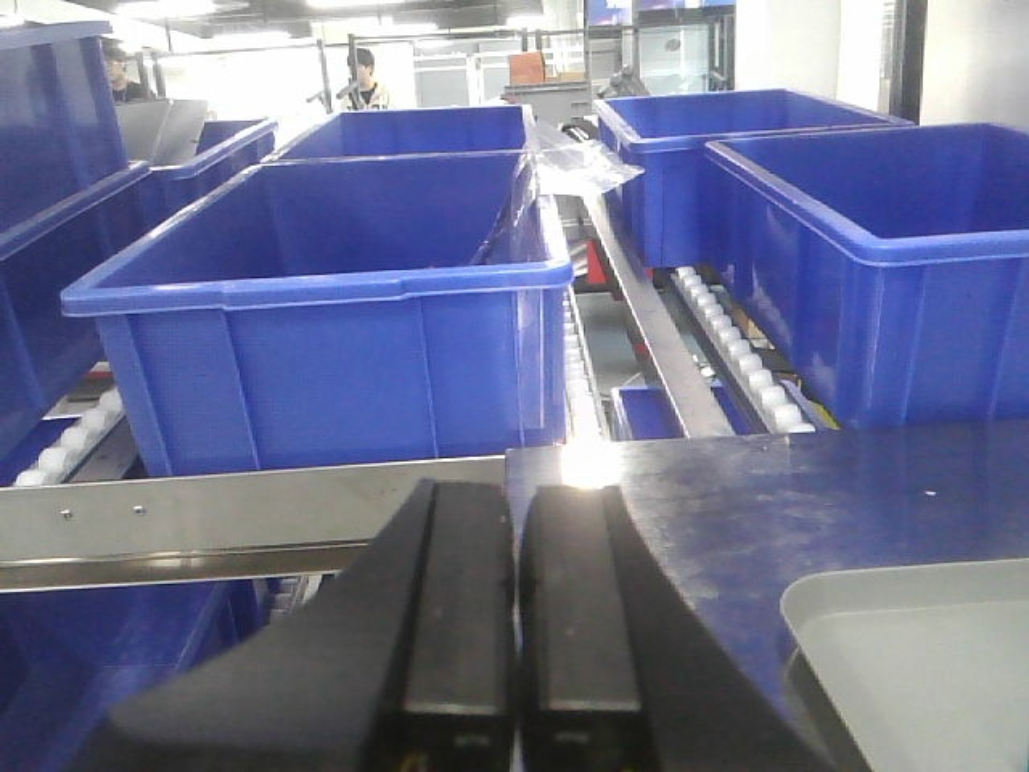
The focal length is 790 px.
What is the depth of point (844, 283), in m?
0.589
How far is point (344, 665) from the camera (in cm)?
7.2
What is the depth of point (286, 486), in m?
0.614
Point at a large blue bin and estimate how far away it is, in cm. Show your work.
Location: (323, 314)
Endpoints: (99, 327), (561, 296)
Size in pixels = √((561 - 99)² + (327 - 296)²) = 463 px
Actual size ≈ 32.8 cm
Depth = focal length · actual size / size in pixels = 790 · 32.8 / 463 = 56.0 cm
